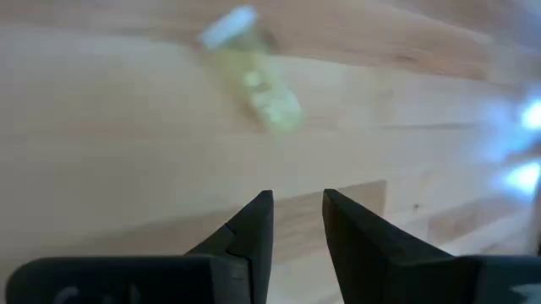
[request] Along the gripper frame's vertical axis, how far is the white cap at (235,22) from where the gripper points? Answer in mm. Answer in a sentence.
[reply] The up/down move of the end effector in its own frame that lines it up with the white cap at (235,22) is 72 mm up.
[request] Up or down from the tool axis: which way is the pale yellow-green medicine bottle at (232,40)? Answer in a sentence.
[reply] To aim directly at the pale yellow-green medicine bottle at (232,40), the end effector must shift, in its own frame, up.
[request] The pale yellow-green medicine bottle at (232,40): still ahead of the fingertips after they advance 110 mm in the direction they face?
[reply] no
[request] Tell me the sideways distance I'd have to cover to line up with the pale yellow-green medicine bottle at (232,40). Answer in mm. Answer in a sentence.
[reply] I need to move sideways to line up with the pale yellow-green medicine bottle at (232,40), and the move is 32 mm to the left.
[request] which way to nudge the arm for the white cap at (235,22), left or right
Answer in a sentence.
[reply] In this image, the white cap at (235,22) sits on the gripper's left.
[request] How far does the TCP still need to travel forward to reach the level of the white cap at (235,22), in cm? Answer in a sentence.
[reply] The forward offset of the white cap at (235,22) from the gripper's fingertips along the tool axis is 6 cm.
